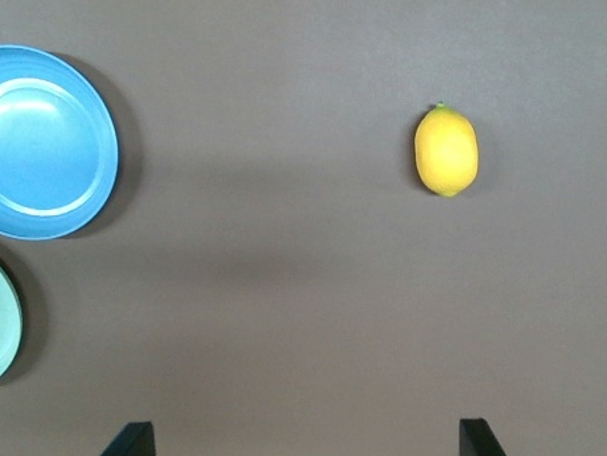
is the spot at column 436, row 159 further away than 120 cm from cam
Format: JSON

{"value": false}

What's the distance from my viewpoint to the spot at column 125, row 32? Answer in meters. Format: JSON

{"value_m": 0.546}

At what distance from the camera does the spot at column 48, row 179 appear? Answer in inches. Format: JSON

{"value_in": 22.7}

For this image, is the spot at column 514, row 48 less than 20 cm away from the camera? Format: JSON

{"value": false}

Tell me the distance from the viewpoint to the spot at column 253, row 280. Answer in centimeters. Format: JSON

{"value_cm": 58.7}

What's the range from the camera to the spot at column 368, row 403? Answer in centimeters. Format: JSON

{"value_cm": 60.3}

